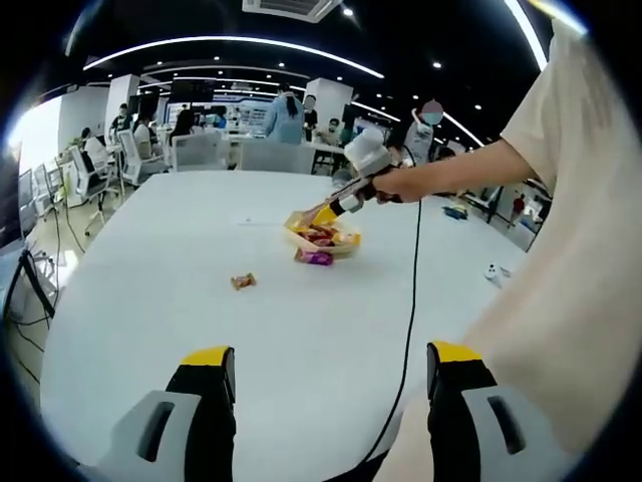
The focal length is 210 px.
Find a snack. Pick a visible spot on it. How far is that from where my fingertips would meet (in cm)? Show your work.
Where the fingertips would meet: pixel (322, 330), depth ≈ 12.4 cm
Snack: pixel (319, 258), depth ≈ 46.5 cm
Ahead = object depth − fingertip depth = 46.5 − 12.4 = 34.1 cm
Right of the fingertips ≈ -1.3 cm
Down from the fingertips ≈ -2.7 cm
Total distance = √(ahead² + right² + down²) = √(34.1² + (-1.3)² + (-2.7)²) = 34.2 cm
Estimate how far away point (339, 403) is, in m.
0.220
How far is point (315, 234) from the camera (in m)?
0.544
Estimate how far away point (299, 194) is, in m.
0.841
